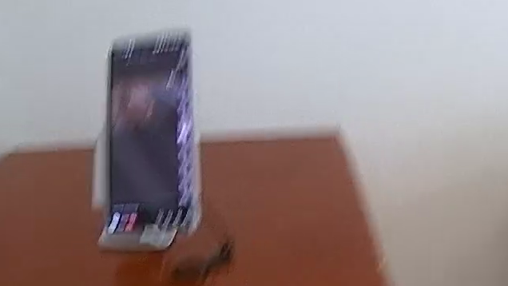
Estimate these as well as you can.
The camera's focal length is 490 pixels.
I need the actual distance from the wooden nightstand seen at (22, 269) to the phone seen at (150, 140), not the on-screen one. Around 15.3 cm
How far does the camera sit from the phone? Around 40.4 cm
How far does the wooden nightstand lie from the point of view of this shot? Around 38.1 cm
